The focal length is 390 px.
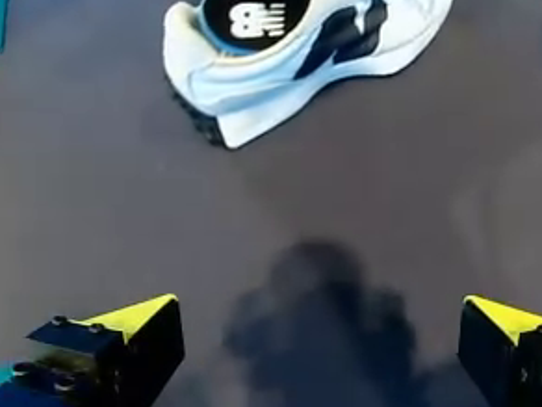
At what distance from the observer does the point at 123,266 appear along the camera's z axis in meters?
0.313

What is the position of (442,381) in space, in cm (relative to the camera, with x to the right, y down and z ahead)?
(12.4, 14.0, 25.6)

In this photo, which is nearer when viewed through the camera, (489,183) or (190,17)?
(190,17)

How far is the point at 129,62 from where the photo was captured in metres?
0.371

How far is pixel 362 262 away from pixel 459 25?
0.848 ft

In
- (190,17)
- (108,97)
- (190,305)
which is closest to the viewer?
(190,17)

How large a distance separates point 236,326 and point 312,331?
0.187 ft

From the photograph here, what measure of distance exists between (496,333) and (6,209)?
1.392 feet

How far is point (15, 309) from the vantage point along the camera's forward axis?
1.032 ft

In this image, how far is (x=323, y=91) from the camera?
33.2cm

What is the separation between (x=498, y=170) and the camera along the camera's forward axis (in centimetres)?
29.1

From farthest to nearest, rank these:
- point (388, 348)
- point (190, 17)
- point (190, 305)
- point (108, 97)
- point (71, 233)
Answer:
point (108, 97) → point (71, 233) → point (190, 305) → point (388, 348) → point (190, 17)

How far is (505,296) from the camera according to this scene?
0.868 ft

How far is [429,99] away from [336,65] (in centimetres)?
9.0

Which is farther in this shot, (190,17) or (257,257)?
(257,257)

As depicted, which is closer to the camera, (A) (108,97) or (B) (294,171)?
(B) (294,171)

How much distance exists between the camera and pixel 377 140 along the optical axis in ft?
1.028

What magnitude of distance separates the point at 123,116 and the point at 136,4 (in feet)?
0.493

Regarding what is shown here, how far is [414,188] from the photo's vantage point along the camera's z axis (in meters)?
0.298

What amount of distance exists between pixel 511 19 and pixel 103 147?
1.446 ft

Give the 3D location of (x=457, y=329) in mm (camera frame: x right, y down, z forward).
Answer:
(137, 100, 265)

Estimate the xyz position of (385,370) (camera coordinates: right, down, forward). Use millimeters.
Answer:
(80, 127, 265)

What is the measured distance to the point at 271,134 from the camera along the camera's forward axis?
1.072ft
